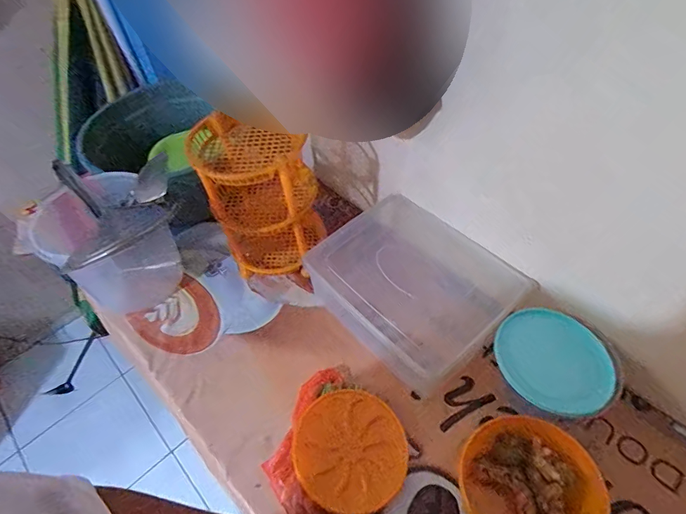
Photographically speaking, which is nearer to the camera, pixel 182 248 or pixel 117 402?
pixel 182 248

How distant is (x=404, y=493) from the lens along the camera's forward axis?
0.677 meters

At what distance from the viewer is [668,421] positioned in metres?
0.728

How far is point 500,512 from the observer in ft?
2.080

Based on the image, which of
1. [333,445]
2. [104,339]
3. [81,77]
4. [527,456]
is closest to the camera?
[527,456]

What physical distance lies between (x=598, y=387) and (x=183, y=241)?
92.3 centimetres

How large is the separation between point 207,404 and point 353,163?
647mm

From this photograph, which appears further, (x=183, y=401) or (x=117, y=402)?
(x=117, y=402)

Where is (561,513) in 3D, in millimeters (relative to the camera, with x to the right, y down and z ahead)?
(319, 375, 607)

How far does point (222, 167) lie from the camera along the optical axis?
2.608 feet

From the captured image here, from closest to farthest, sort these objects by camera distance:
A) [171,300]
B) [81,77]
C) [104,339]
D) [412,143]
[412,143], [171,300], [81,77], [104,339]

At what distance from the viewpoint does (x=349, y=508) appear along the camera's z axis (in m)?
0.654

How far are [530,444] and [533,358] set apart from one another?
13.4 cm

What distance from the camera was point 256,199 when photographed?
940 mm

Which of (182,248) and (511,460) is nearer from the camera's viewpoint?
(511,460)

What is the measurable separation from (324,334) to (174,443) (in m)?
0.900

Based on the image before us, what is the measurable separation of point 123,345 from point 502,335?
0.764 metres

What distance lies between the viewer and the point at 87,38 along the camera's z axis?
1.052 m

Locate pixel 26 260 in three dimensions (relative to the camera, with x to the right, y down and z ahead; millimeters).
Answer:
(-1041, 10, 1368)

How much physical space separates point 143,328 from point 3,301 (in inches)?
40.14

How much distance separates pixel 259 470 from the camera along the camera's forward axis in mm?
719

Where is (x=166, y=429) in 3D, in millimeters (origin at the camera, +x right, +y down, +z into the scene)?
(-615, 601, 1450)

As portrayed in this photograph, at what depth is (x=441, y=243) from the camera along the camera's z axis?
88.3cm
